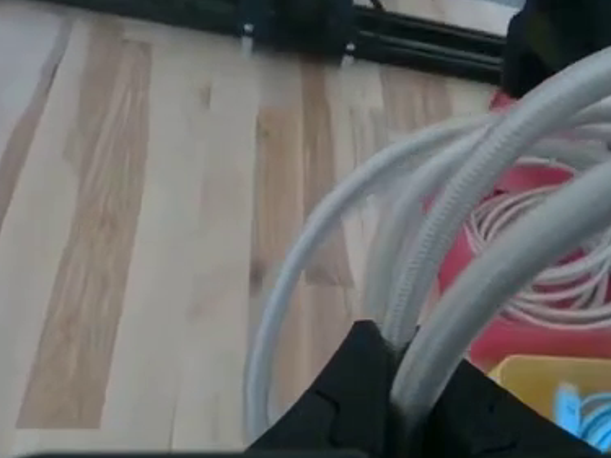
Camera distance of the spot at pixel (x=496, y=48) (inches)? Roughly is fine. 25 inches
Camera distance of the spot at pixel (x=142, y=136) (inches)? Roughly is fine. 19 inches
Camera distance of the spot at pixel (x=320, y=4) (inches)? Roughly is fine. 22 inches
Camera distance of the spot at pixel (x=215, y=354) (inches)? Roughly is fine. 15 inches
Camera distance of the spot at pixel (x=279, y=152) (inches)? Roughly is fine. 19 inches
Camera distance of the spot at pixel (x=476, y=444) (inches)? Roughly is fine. 2 inches
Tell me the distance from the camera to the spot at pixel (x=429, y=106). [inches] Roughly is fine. 23 inches
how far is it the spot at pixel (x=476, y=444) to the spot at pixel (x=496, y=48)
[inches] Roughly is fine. 26 inches
